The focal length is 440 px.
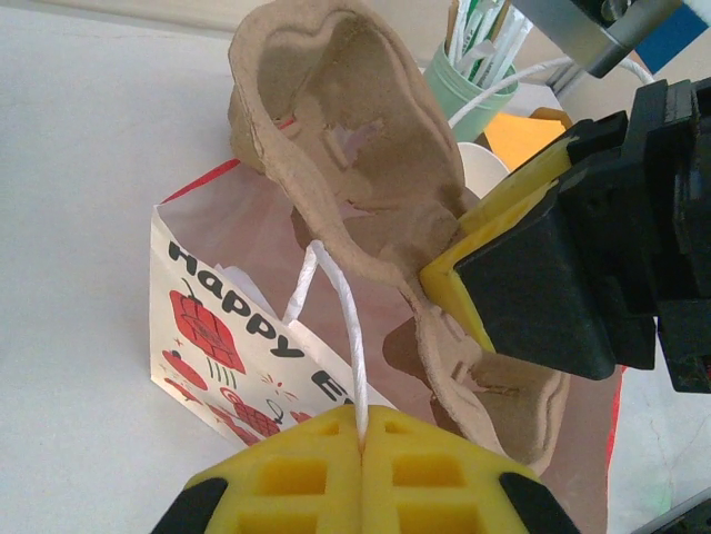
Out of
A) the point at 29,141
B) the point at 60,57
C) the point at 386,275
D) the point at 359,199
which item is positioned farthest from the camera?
the point at 60,57

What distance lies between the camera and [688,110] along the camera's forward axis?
118 millimetres

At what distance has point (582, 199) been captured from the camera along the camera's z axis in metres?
0.109

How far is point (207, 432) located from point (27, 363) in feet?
0.489

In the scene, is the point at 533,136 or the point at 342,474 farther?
the point at 533,136

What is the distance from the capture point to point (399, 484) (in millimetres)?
70

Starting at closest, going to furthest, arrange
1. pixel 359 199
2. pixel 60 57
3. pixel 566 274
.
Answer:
1. pixel 566 274
2. pixel 359 199
3. pixel 60 57

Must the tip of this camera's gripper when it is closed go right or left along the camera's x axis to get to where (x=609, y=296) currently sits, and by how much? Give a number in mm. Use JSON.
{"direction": "right", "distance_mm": 67}

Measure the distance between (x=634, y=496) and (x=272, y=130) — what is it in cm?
58.4

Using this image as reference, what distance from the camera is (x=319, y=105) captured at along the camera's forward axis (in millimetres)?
201

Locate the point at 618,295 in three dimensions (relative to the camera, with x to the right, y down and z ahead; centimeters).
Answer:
(7.0, 0.8, 11.5)

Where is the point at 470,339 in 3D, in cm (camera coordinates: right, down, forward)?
(5.3, 3.4, 20.3)

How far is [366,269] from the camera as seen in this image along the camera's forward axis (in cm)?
14.5

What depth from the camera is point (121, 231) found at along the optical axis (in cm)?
41.4

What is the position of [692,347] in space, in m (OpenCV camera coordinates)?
(0.078, 0.019, 0.100)

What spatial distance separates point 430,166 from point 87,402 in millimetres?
323

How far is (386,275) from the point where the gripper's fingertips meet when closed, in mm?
65

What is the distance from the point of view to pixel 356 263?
5.60 inches

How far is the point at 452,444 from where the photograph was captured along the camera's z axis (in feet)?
0.238

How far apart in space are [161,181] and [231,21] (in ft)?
0.987

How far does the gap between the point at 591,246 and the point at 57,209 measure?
1.465 ft

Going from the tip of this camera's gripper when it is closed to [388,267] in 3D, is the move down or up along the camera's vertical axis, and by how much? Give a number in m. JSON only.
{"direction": "up", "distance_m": 0.034}

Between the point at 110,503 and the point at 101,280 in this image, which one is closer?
the point at 110,503

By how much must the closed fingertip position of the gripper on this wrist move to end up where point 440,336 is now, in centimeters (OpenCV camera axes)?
(3.2, -0.7, 8.0)

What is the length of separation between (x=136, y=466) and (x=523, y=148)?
62.7 cm

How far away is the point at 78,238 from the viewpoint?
39.6cm

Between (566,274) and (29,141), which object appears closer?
(566,274)
